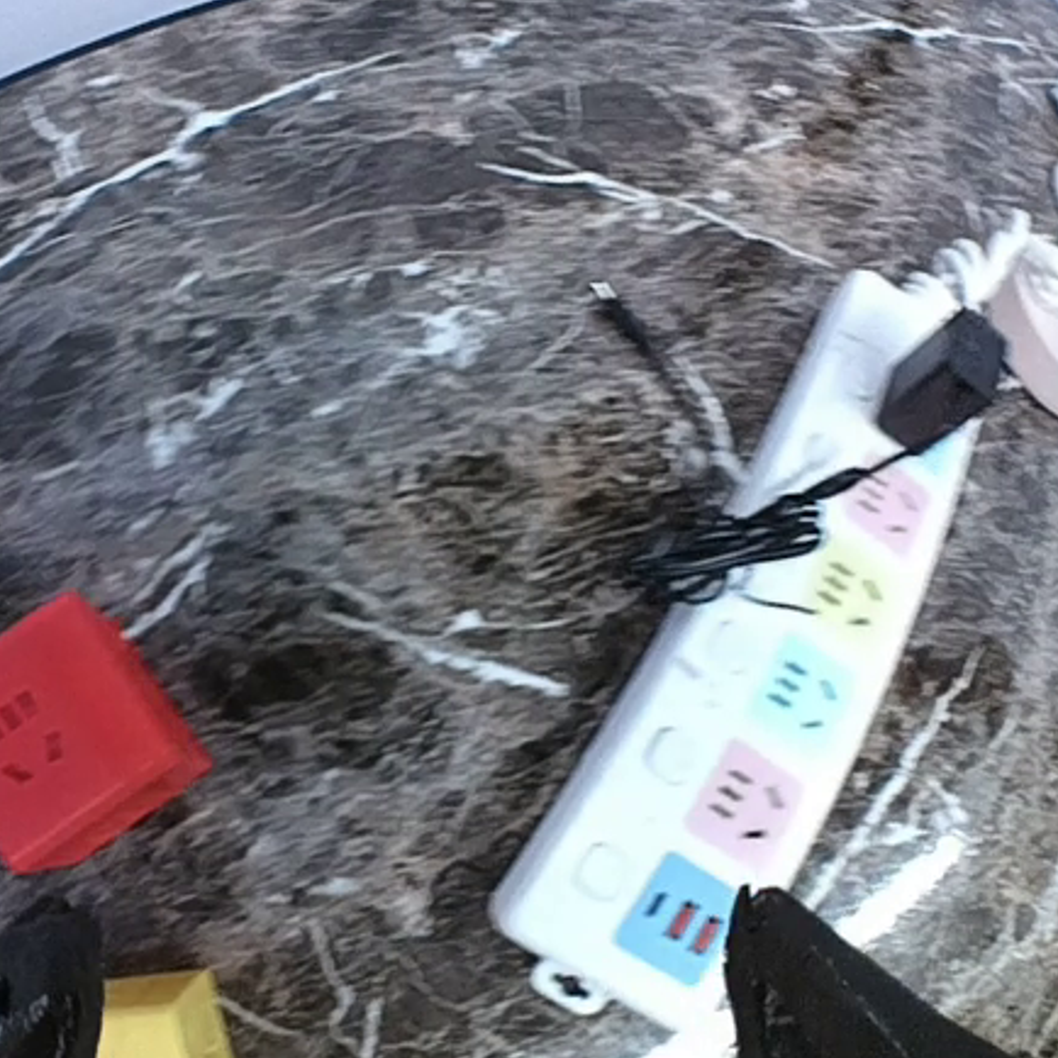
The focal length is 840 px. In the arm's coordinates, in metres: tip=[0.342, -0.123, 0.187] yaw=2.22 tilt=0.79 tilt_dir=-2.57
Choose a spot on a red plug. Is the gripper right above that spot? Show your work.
Red plug: at (54, 725)
Going straight down, the gripper lands at: (379, 871)
Error right in the picture ≈ -0.090 m
Error up in the picture ≈ 0.039 m
Picture right, in the arm's axes = (cos(yaw), sin(yaw)) = (cos(2.22), sin(2.22)) = (-0.605, 0.797)
Picture up, in the arm's axes = (-sin(yaw), cos(yaw)) = (-0.797, -0.605)
Move = error right × picture right + error up × picture up = -0.090 × (-0.605, 0.797) + 0.039 × (-0.797, -0.605) = (0.023, -0.095) m
Goal = tip + move = (0.342, -0.123) + (0.023, -0.095) = (0.365, -0.218) m
Length of the move = √(0.023² + (-0.095)²) = 0.098 m
Lined up (within 0.02 m)? 0.098 ≥ 0.02, so no
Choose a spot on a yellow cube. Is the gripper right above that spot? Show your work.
Yellow cube: at (164, 1029)
Going straight down, the gripper lands at: (379, 871)
Error right in the picture ≈ -0.058 m
Error up in the picture ≈ -0.042 m
Picture right, in the arm's axes = (cos(yaw), sin(yaw)) = (cos(2.22), sin(2.22)) = (-0.605, 0.797)
Picture up, in the arm's axes = (-sin(yaw), cos(yaw)) = (-0.797, -0.605)
Move = error right × picture right + error up × picture up = -0.058 × (-0.605, 0.797) + (-0.042) × (-0.797, -0.605) = (0.069, -0.021) m
Goal = tip + move = (0.342, -0.123) + (0.069, -0.021) = (0.411, -0.144) m
Length of the move = √(0.069² + (-0.021)²) = 0.072 m
Lined up (within 0.02 m)? 0.072 ≥ 0.02, so no
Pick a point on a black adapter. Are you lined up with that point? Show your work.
Black adapter: at (944, 383)
Going straight down, the gripper lands at: (379, 871)
Error right in the picture ≈ 0.191 m
Error up in the picture ≈ 0.145 m
Picture right, in the arm's axes = (cos(yaw), sin(yaw)) = (cos(2.22), sin(2.22)) = (-0.605, 0.797)
Picture up, in the arm's axes = (-sin(yaw), cos(yaw)) = (-0.797, -0.605)
Move = error right × picture right + error up × picture up = 0.191 × (-0.605, 0.797) + 0.145 × (-0.797, -0.605) = (-0.231, 0.065) m
Goal = tip + move = (0.342, -0.123) + (-0.231, 0.065) = (0.111, -0.058) m
Length of the move = √((-0.231)² + 0.065²) = 0.240 m
Lined up (within 0.02 m)? 0.240 ≥ 0.02, so no
